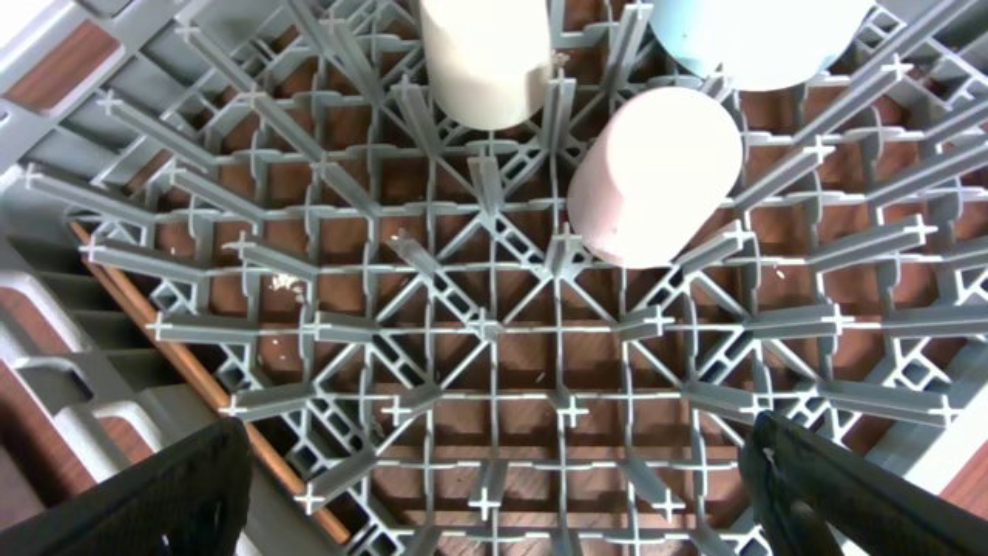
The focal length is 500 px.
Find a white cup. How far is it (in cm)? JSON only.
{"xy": [485, 57], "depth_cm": 23.9}
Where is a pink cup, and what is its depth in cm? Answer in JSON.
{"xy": [652, 175], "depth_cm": 20.7}
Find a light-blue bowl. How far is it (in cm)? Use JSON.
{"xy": [758, 37], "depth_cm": 24.4}
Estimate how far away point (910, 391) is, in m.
0.24
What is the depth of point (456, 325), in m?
0.30
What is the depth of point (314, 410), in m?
0.29
